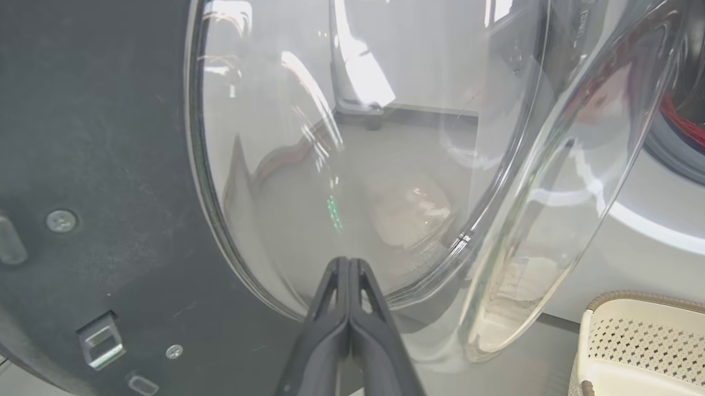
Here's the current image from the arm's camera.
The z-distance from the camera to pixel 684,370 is 48 cm.
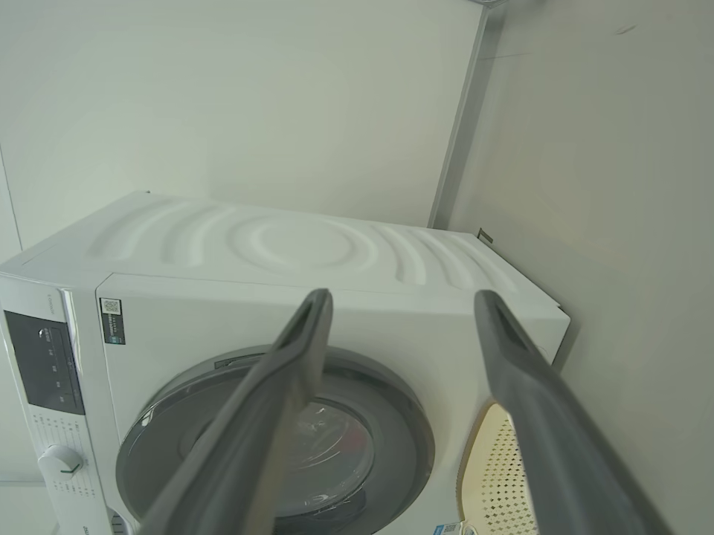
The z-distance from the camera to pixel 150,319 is 46 cm.
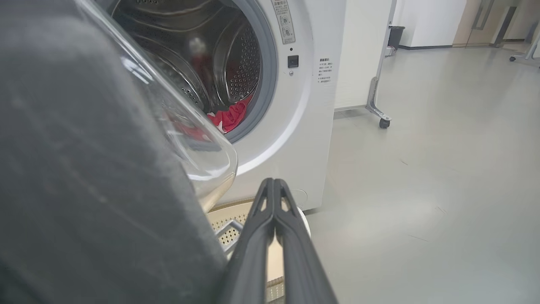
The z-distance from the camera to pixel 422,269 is 53 cm.
